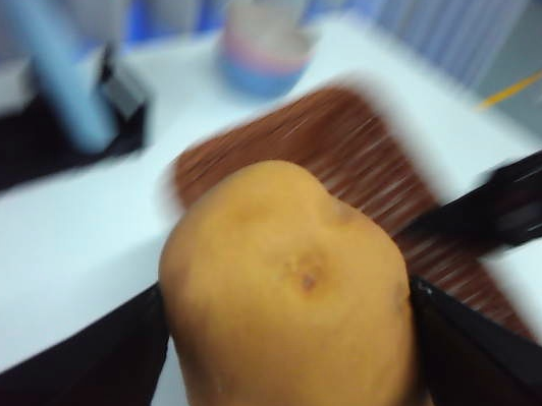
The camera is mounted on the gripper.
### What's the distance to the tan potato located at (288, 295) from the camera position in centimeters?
9.7

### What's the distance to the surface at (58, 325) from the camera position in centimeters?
41.9

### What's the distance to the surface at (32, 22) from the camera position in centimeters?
42.1

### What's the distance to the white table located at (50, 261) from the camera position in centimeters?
45.9

